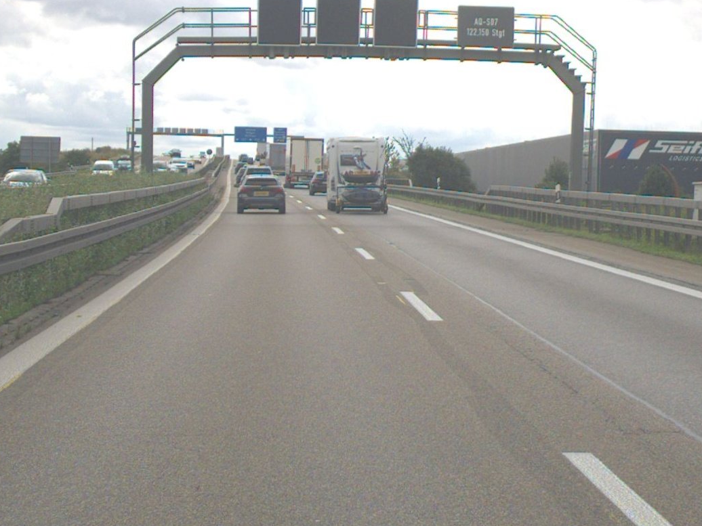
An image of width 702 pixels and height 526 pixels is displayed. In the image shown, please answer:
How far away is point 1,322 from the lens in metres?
22.0

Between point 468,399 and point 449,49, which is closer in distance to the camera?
point 468,399

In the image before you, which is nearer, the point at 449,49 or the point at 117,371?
the point at 117,371

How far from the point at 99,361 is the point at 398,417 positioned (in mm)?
4790

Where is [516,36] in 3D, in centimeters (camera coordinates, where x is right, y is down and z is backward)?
(524, -711, -7326)

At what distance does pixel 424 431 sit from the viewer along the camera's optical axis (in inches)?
559

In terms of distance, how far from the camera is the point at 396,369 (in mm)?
18700

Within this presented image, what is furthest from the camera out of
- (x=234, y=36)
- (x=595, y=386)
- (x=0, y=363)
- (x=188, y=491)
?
(x=234, y=36)

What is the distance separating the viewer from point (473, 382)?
17588mm

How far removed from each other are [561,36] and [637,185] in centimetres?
690

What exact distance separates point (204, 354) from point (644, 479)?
8.33 m

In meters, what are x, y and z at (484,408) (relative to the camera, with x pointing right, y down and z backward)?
(0.89, 0.97, -15.57)

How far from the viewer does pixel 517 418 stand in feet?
49.3

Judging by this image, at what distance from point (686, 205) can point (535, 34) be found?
22608 millimetres

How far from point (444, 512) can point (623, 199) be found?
2103 inches

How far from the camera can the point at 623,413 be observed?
1542 centimetres

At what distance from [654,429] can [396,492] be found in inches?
138

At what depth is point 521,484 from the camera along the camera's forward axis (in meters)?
11.8

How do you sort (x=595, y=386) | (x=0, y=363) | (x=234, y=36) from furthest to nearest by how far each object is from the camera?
(x=234, y=36) → (x=0, y=363) → (x=595, y=386)

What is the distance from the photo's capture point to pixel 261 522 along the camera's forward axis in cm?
1040

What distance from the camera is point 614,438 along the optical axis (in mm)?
13940

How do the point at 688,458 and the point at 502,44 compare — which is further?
the point at 502,44

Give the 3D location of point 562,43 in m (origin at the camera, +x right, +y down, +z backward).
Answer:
(6.69, -6.90, -73.48)
